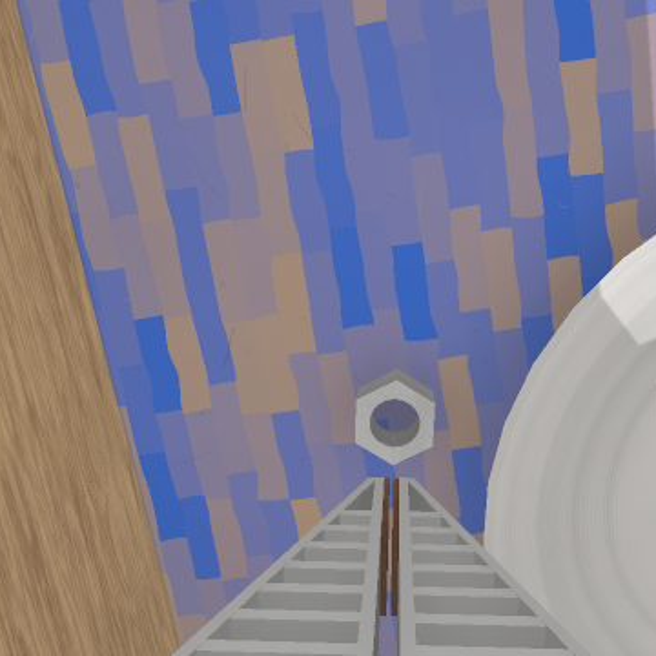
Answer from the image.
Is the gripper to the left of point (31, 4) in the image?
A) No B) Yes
A)

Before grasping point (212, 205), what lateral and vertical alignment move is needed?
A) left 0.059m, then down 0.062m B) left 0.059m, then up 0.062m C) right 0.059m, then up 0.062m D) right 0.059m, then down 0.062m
B)

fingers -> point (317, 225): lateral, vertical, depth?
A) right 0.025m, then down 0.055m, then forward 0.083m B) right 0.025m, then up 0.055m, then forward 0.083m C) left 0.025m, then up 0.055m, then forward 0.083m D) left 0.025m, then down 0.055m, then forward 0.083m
C)

